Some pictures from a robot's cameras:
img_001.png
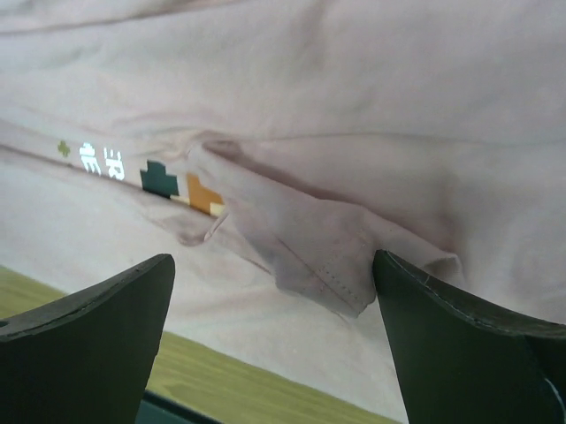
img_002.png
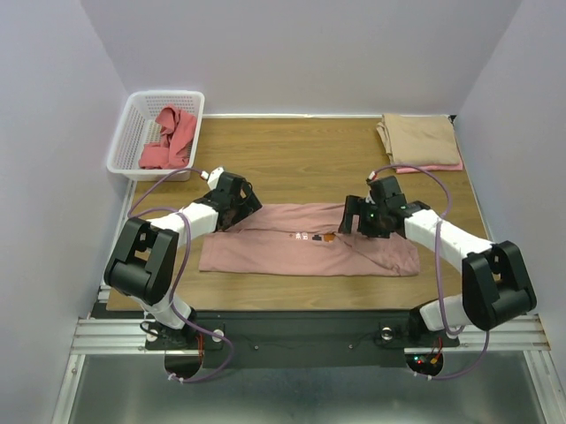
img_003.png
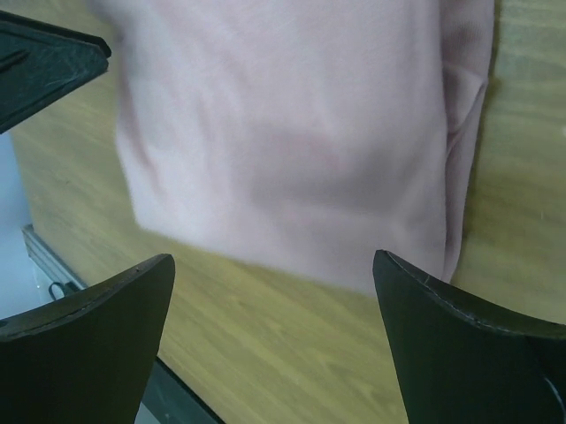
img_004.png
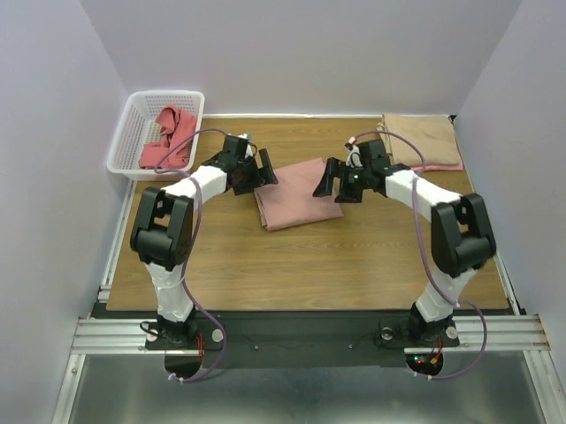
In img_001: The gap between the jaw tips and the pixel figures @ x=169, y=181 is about 4 in.
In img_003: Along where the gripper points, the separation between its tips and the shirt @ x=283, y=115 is 3 in.
